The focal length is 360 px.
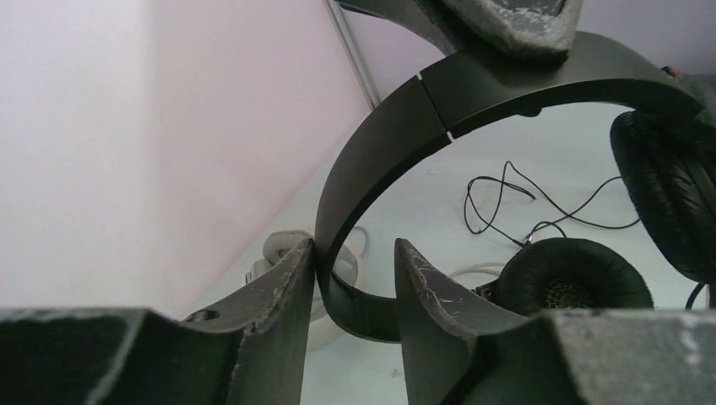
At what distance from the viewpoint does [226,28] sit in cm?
68.7

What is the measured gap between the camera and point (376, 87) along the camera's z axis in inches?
39.48

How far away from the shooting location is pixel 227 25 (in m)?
0.689

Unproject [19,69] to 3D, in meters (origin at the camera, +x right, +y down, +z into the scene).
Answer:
(-0.452, -0.177, 0.478)

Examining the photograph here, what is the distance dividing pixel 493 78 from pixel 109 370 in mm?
92

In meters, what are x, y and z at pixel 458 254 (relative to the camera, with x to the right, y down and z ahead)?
(0.141, 0.074, 0.525)

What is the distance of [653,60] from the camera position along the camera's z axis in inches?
24.74

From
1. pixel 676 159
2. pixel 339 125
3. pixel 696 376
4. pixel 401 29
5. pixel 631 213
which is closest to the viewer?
pixel 696 376

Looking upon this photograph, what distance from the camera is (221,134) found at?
70.1cm

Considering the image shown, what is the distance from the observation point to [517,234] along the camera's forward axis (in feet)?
1.672

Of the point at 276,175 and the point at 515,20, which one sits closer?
the point at 515,20

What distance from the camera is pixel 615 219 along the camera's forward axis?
46.6 cm

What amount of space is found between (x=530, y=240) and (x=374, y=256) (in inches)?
9.21

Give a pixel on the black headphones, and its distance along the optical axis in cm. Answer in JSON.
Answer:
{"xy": [380, 135], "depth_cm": 10.7}

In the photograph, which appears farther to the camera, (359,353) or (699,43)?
(699,43)

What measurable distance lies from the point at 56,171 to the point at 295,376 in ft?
1.965

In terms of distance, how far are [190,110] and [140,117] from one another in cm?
8.5

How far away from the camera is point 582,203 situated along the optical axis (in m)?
0.504
